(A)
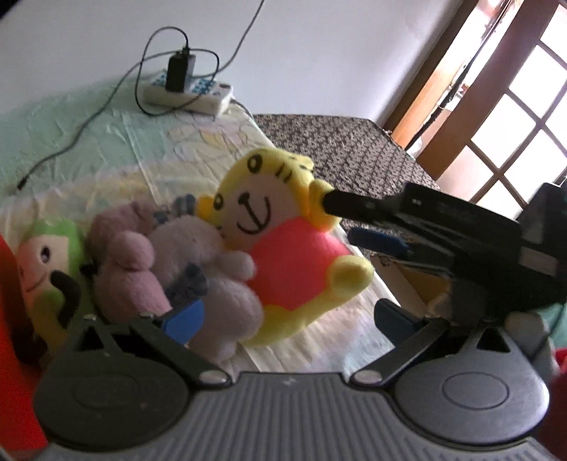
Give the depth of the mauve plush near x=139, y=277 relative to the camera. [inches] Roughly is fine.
approximately 6 inches
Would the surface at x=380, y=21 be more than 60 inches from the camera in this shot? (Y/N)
N
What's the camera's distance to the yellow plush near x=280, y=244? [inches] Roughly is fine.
approximately 8 inches
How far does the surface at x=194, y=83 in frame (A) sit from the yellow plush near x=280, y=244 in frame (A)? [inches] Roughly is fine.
approximately 16 inches
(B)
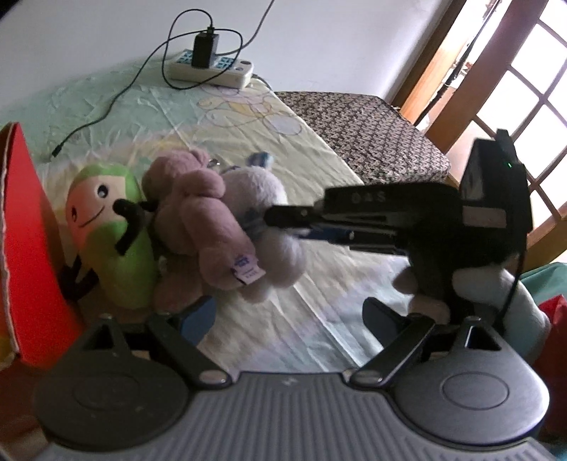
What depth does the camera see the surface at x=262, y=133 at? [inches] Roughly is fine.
approximately 15 inches
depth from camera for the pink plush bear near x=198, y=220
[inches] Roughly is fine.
approximately 7 inches
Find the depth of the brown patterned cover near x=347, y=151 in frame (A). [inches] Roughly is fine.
approximately 31 inches
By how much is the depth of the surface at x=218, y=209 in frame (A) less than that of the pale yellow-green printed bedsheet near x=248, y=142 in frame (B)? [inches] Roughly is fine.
5 inches
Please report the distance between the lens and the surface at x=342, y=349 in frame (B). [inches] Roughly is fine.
approximately 9 inches
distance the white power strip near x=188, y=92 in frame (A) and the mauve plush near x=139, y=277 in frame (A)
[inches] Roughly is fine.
approximately 15 inches
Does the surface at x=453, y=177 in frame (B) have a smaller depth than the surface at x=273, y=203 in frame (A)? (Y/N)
N
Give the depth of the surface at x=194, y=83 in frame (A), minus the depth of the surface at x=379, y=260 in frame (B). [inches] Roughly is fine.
4 inches
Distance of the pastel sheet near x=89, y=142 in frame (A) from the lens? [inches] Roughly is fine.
approximately 11 inches
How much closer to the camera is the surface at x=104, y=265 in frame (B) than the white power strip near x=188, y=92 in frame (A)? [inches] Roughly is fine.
9 inches
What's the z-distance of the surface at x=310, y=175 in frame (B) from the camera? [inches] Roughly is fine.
approximately 14 inches
